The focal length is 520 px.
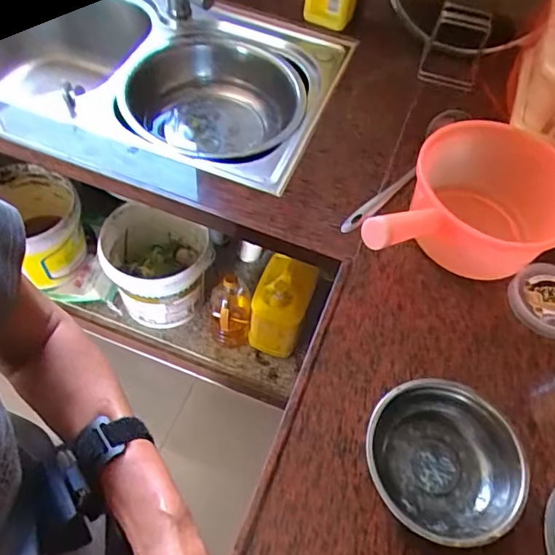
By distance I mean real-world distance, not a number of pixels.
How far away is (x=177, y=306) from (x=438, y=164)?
78.2 cm

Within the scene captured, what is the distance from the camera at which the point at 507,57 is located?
0.947 m

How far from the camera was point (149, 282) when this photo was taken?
119.7 cm

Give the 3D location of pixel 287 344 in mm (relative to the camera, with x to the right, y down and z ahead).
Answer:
(26, 176, 1371)

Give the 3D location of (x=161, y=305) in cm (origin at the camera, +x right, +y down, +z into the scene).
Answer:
(-29.2, 7.0, 130.4)

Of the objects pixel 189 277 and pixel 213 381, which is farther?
pixel 213 381

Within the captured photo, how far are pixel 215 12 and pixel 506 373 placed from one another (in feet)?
2.733

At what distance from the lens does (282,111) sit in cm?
101.0

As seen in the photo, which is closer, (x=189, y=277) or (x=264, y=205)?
(x=264, y=205)

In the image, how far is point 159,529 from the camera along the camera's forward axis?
1.096 ft

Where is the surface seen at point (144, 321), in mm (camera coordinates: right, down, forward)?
(-360, 119, 1405)

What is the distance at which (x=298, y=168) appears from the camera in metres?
0.792

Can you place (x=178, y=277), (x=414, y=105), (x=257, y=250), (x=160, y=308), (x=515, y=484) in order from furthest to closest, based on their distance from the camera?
(x=257, y=250) > (x=160, y=308) > (x=178, y=277) > (x=414, y=105) > (x=515, y=484)

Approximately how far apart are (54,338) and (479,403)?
0.433 m

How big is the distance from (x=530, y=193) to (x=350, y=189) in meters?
0.263

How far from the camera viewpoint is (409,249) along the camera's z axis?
0.711m

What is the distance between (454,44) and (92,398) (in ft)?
2.926

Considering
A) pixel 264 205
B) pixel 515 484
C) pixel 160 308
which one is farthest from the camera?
pixel 160 308

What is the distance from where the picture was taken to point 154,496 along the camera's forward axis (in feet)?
1.145

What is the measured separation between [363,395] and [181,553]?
1.050 ft

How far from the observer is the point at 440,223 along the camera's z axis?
0.616 metres

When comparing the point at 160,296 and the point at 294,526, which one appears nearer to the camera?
the point at 294,526

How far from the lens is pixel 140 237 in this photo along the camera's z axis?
1.383 meters
